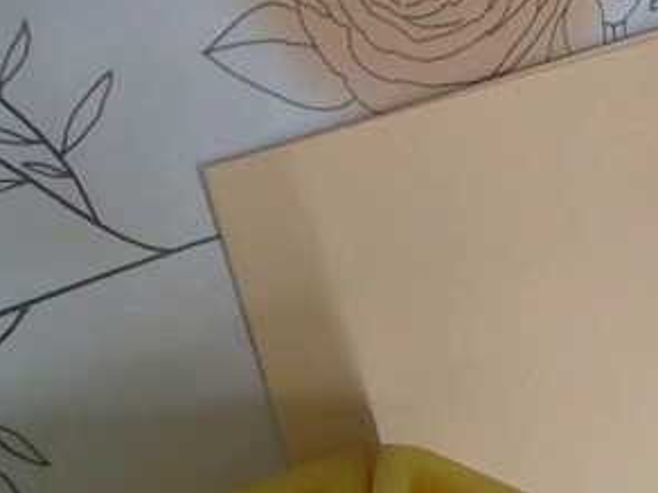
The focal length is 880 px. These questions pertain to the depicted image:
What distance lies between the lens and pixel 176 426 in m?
0.09

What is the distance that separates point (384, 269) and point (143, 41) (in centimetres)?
3.4

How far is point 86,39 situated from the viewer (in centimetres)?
8.3

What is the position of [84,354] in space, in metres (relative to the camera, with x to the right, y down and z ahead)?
(-0.024, 0.010, 0.087)

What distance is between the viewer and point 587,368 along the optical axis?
10.4 cm

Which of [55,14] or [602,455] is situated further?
[602,455]

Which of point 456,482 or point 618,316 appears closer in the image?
point 456,482

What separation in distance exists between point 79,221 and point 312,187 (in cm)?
2.3

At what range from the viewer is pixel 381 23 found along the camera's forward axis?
0.09m

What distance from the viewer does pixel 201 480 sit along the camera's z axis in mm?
92

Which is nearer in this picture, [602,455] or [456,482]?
[456,482]

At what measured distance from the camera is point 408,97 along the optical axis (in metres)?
0.09

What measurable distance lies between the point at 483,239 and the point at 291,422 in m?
0.03

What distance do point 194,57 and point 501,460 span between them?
56 mm

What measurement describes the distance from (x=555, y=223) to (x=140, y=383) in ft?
0.16

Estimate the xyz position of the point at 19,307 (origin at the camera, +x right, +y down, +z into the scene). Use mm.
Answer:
(-29, 6, 84)

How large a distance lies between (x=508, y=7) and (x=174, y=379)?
0.05 meters

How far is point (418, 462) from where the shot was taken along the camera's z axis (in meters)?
0.09

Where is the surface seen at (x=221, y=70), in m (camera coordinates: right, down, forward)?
(-0.011, -0.018, 0.087)

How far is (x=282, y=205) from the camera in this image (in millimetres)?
91

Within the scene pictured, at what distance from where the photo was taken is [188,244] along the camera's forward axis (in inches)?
3.49
